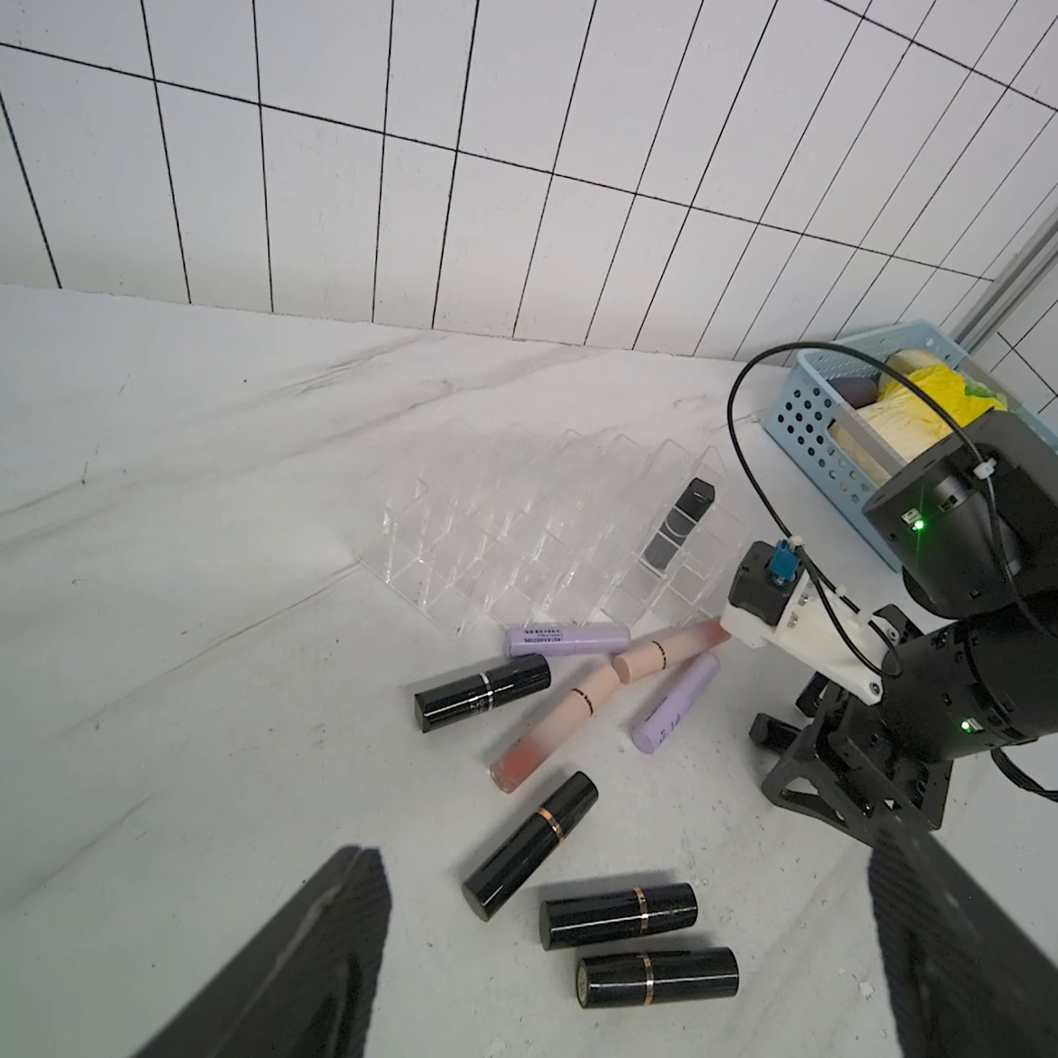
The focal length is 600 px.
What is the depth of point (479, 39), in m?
0.405
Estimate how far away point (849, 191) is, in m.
0.583
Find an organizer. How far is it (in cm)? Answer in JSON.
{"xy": [806, 409], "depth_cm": 56.0}
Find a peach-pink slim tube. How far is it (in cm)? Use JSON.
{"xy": [591, 692], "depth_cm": 36.0}
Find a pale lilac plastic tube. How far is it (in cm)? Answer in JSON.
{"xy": [656, 727], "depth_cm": 36.3}
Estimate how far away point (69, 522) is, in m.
0.325
